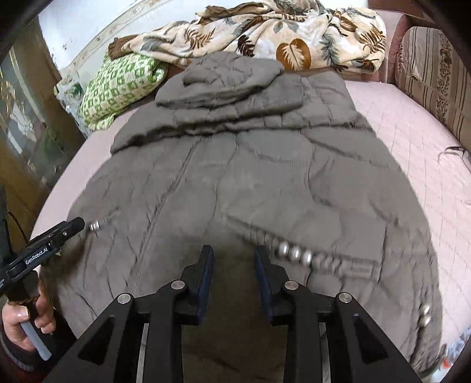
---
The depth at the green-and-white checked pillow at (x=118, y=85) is 461 millimeters.
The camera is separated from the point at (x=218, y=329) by 102 millimeters.
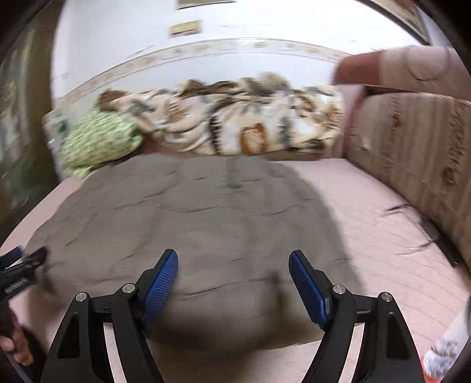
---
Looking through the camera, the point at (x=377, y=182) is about 453 millimeters away.
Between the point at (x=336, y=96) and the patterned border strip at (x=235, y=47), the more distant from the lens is the patterned border strip at (x=235, y=47).
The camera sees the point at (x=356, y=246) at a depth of 247 millimeters.
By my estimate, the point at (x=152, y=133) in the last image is 589 millimeters from the camera.
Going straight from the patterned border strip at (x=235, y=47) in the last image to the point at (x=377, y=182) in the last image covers 892 millimeters.
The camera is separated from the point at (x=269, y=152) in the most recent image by 617 millimeters.
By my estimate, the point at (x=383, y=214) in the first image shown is 112 millimeters from the camera.
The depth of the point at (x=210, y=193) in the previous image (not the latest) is 179 millimeters.
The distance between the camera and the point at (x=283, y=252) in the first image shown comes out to 122 millimeters.
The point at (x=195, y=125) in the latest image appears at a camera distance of 612 millimeters.
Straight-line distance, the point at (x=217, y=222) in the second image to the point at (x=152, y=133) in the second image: 570 millimeters.
